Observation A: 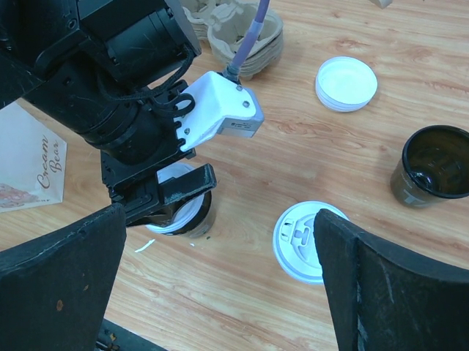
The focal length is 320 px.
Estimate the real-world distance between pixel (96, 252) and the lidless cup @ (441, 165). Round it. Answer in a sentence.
From pixel (96, 252) to the lidless cup @ (441, 165) it is 43 centimetres.
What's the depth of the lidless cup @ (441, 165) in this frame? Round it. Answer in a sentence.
From the viewpoint of this photo, the lidless cup @ (441, 165) is 40 centimetres away.
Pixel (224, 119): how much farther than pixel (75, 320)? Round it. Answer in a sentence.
How much farther pixel (224, 119) is than pixel (75, 320) from the camera: 15 centimetres.
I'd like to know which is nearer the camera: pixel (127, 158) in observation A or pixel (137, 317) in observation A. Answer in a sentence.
In the comparison between pixel (127, 158) in observation A and pixel (137, 317) in observation A, the closer to the camera is pixel (127, 158) in observation A.
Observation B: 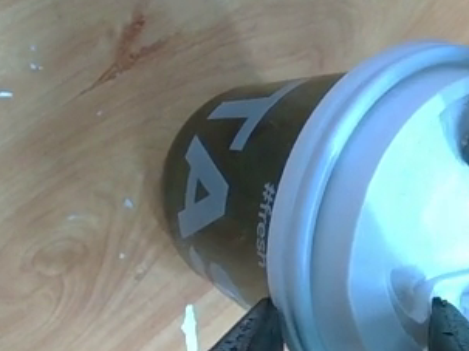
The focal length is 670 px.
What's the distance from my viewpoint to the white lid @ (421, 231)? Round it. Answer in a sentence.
The distance from the camera to the white lid @ (421, 231) is 13 centimetres.
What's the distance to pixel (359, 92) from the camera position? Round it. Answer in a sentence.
Pixel (359, 92) appears at a camera distance of 13 centimetres.
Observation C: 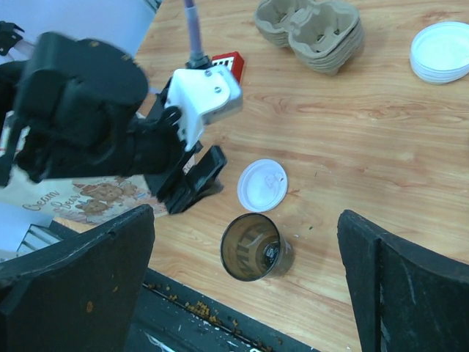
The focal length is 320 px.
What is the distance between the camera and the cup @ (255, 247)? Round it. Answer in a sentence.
Measured from the camera, the cup @ (255, 247) is 49 centimetres away.
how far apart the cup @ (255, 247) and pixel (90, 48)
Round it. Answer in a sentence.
The vector from the cup @ (255, 247) to pixel (90, 48) has a length of 36 centimetres.
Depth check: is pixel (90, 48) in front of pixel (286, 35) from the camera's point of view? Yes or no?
yes
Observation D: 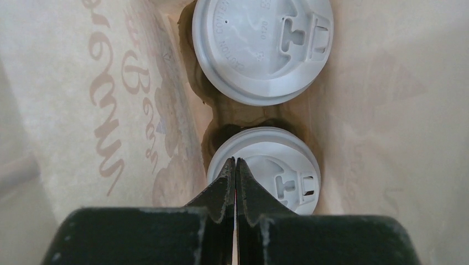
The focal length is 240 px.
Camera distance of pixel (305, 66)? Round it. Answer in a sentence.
The camera sees pixel (305, 66) at a depth of 16 centimetres.
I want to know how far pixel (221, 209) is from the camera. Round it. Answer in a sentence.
Pixel (221, 209) has a depth from the camera of 7 centimetres.
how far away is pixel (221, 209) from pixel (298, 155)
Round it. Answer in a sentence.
Measured point to point, pixel (298, 155) and pixel (221, 209) are 11 centimetres apart.
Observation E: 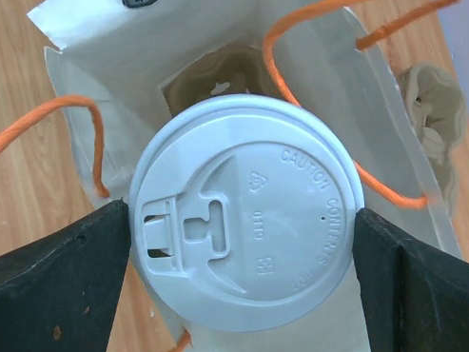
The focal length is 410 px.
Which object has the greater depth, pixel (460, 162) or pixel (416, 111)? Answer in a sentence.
Between pixel (460, 162) and pixel (416, 111), the greater distance from the camera belongs to pixel (460, 162).
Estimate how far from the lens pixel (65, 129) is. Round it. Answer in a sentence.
From where the picture was taken, pixel (65, 129) is about 38 centimetres away.
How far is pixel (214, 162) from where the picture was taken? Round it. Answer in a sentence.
The estimated depth of pixel (214, 162) from the camera is 14 centimetres.
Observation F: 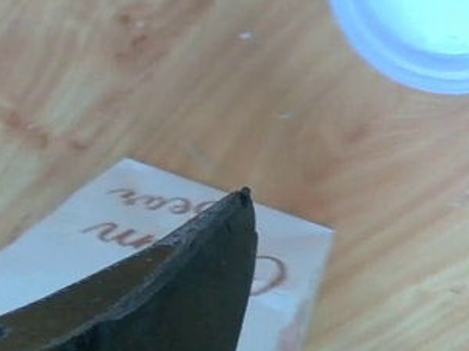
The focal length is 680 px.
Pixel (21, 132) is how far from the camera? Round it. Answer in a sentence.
The photo places pixel (21, 132) at a depth of 38 centimetres.
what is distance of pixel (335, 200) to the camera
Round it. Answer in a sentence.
As far as I can tell, pixel (335, 200) is 32 centimetres from the camera.
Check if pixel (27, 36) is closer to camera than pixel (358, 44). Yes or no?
no
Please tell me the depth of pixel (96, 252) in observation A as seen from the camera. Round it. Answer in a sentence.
As far as I can tell, pixel (96, 252) in observation A is 12 centimetres from the camera.
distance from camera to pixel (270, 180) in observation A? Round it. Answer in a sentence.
As far as I can tell, pixel (270, 180) in observation A is 48 centimetres from the camera.
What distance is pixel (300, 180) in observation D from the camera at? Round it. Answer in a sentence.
Pixel (300, 180) in observation D sits 17 centimetres from the camera.
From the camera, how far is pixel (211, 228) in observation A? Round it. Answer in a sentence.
The distance between the lens and pixel (211, 228) in observation A is 46 centimetres.
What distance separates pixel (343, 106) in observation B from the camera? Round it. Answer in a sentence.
In camera coordinates, pixel (343, 106) in observation B has a depth of 13 centimetres.
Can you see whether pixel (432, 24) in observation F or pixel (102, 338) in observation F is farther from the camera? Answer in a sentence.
As for pixel (432, 24) in observation F and pixel (102, 338) in observation F, the farther away is pixel (432, 24) in observation F.
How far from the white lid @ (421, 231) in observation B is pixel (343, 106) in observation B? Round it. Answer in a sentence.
The 3D distance between pixel (343, 106) in observation B and the white lid @ (421, 231) in observation B comes to 3 centimetres.
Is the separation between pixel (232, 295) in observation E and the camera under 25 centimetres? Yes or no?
yes
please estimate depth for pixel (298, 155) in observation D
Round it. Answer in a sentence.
The camera sees pixel (298, 155) in observation D at a depth of 17 centimetres.
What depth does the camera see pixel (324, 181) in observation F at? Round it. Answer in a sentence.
The camera sees pixel (324, 181) in observation F at a depth of 32 centimetres.
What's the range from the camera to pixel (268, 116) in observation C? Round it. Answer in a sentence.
Measured from the camera, pixel (268, 116) in observation C is 59 centimetres away.
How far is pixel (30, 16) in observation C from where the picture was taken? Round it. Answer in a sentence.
Seen from the camera, pixel (30, 16) in observation C lies at a depth of 75 centimetres.
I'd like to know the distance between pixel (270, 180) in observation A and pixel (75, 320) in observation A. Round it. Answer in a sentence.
The vector from pixel (270, 180) in observation A to pixel (75, 320) in observation A has a length of 39 centimetres.
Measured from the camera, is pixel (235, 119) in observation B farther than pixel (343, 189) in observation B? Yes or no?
yes
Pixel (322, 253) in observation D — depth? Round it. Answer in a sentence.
Pixel (322, 253) in observation D is at a depth of 3 centimetres.
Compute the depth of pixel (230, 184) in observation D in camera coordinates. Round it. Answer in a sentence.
Pixel (230, 184) in observation D lies at roughly 10 centimetres from the camera.
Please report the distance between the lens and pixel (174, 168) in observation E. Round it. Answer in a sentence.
The camera depth at pixel (174, 168) in observation E is 14 centimetres.
